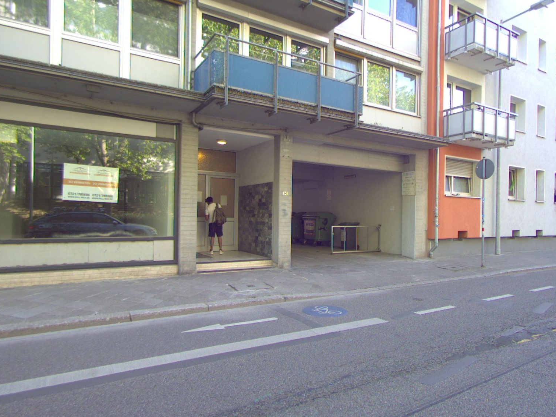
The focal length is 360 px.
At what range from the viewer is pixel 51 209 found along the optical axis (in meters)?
18.8

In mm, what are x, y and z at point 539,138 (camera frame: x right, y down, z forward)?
(11558, -2974, 16038)

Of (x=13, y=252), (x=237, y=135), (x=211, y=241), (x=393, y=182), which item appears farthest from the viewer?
(x=393, y=182)

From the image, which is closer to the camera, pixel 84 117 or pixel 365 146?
pixel 84 117

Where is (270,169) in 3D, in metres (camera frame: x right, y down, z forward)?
(-0.21, -1.00, 9.69)

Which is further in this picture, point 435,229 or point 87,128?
point 435,229

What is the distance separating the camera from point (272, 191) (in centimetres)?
961

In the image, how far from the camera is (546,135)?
53.4 feet

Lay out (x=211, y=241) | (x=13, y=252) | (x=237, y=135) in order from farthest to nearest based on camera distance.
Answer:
(x=211, y=241), (x=237, y=135), (x=13, y=252)

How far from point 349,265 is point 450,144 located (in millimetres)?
6189

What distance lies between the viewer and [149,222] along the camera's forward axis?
10.5m

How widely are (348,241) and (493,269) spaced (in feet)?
17.2

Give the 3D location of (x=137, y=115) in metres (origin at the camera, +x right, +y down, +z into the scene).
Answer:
(-2.97, -1.89, 7.67)

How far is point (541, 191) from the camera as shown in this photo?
16.1m

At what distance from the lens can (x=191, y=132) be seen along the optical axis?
27.1 feet

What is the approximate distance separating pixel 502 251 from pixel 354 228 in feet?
19.5

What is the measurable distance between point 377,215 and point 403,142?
120 inches

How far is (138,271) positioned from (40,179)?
47.3 ft

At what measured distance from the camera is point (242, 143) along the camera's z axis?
10.9m

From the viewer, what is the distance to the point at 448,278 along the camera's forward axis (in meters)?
9.01

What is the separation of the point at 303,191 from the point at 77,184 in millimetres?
11911

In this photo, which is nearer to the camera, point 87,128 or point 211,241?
point 87,128

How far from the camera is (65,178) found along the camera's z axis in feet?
23.4
